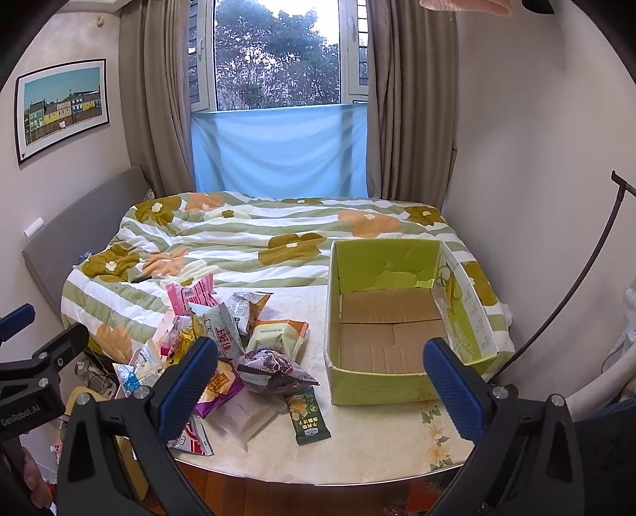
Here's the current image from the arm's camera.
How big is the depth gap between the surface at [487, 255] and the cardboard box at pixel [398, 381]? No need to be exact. 27 inches
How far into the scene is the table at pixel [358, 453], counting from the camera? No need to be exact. 11 inches
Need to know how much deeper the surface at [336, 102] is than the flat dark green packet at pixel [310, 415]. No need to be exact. 37 inches
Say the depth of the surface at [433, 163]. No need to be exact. 50 inches
